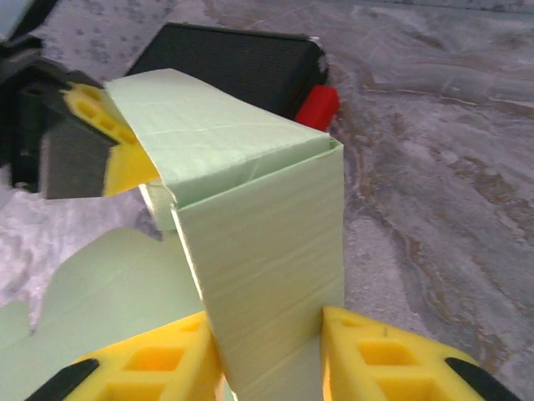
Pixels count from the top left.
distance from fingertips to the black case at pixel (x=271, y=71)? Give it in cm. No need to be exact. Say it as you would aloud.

thirty-five centimetres

